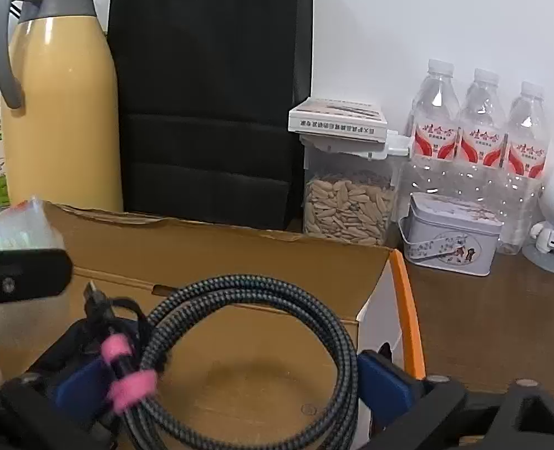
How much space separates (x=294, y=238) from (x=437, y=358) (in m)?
0.146

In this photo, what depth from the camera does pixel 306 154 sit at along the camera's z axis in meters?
0.439

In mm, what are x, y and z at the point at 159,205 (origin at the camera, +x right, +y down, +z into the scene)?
(-150, -27, 515)

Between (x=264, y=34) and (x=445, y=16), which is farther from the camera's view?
(x=445, y=16)

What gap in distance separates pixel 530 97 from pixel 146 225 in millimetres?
472

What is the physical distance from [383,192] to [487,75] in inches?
8.64

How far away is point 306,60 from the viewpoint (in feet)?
1.493

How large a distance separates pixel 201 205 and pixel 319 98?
20.4 cm

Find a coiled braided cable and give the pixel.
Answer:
(250, 355)

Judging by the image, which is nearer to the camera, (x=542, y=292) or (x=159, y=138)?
(x=542, y=292)

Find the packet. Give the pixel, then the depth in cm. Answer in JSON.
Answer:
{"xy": [7, 234], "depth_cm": 13.1}

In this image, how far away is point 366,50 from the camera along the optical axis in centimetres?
49.9

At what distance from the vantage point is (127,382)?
0.350 ft

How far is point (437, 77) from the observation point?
0.463 metres

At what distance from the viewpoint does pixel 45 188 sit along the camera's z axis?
379 millimetres

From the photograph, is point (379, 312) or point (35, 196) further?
point (35, 196)

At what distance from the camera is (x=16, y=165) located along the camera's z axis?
1.219ft

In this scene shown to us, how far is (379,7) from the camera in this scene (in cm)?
47.2

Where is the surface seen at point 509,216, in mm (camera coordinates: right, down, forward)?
(304, -16, 476)
